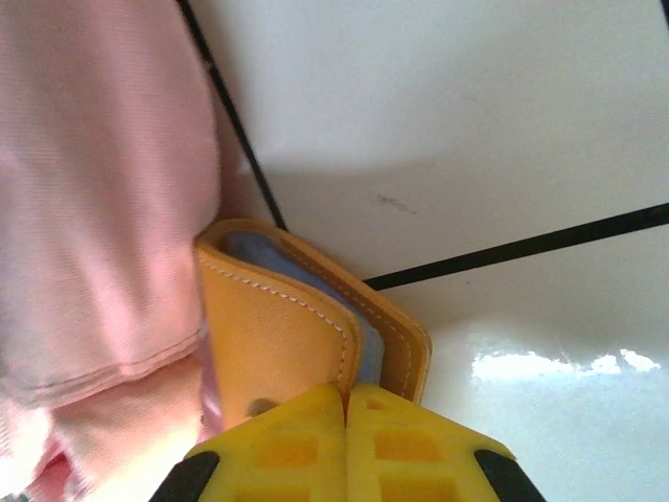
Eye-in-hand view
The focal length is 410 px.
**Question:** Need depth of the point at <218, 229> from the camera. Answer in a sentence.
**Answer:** The camera is 117 mm from the point at <218, 229>.

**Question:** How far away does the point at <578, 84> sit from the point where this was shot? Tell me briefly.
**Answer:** Roughly 75 mm.

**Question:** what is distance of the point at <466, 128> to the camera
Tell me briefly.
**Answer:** Close to 88 mm.

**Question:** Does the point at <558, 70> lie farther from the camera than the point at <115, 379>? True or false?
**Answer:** False

